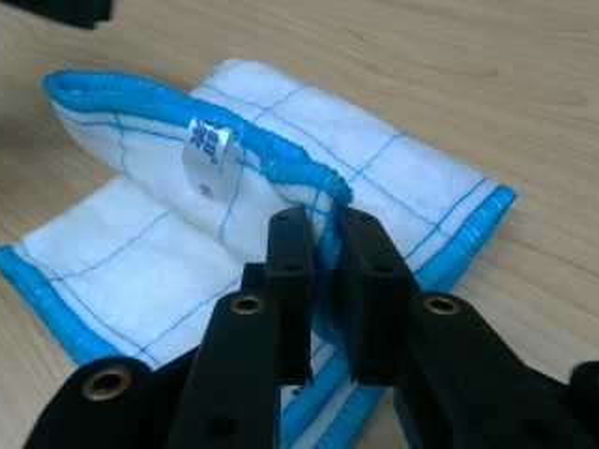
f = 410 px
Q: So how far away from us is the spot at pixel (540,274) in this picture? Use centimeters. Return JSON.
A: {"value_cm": 14.6}
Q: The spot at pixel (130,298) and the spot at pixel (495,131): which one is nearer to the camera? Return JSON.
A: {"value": "spot at pixel (130,298)"}
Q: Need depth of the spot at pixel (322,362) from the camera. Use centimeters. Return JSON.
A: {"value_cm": 11.0}
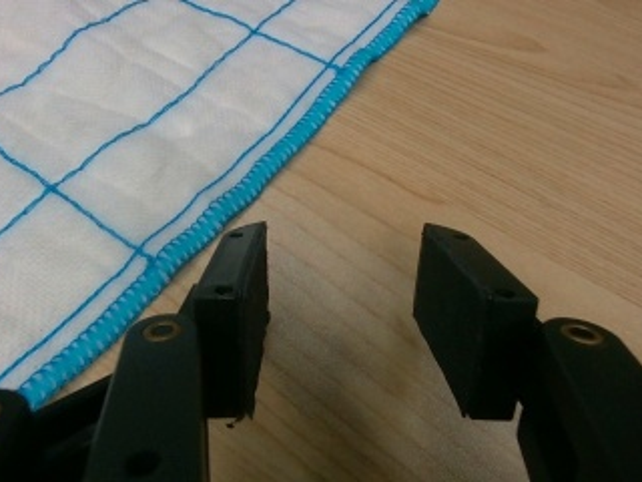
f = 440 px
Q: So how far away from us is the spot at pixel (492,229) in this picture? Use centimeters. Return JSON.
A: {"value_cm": 13.2}
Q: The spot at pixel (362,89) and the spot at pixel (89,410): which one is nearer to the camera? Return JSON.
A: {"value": "spot at pixel (89,410)"}
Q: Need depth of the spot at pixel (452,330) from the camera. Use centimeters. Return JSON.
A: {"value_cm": 8.1}
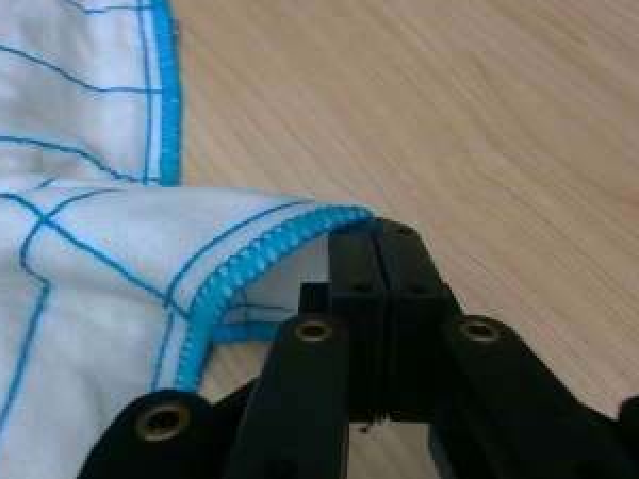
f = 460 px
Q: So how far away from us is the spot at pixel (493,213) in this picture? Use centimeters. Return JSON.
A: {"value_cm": 17.1}
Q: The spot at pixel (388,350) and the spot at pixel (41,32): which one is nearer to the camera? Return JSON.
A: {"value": "spot at pixel (388,350)"}
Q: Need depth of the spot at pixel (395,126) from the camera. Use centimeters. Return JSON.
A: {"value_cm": 18.7}
